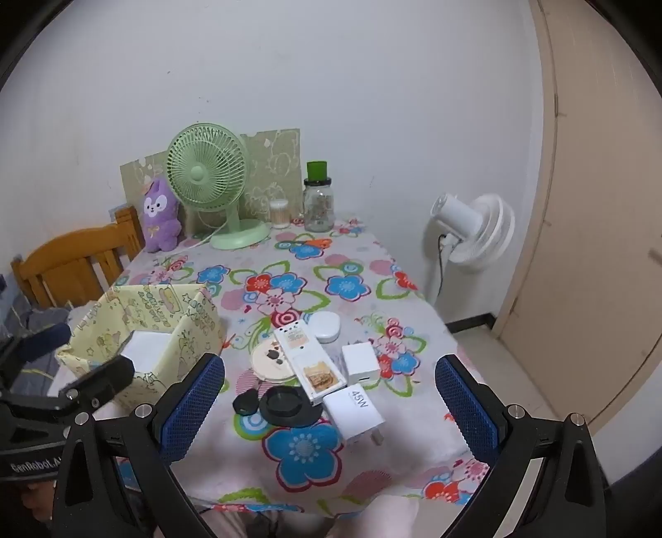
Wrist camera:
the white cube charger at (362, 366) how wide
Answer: 3.8 centimeters
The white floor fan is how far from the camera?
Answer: 67.4 centimeters
